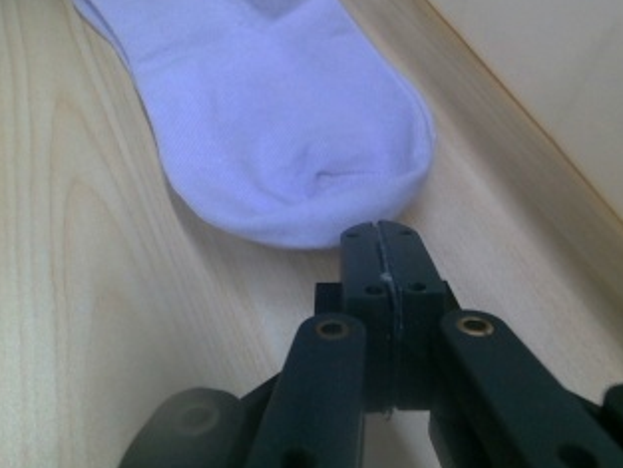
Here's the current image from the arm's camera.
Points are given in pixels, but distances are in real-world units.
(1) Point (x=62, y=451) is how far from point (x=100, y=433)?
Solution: roughly 0.9 centimeters
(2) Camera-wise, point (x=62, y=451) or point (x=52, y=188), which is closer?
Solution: point (x=62, y=451)
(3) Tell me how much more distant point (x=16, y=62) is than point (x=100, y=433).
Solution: roughly 6.8 centimeters
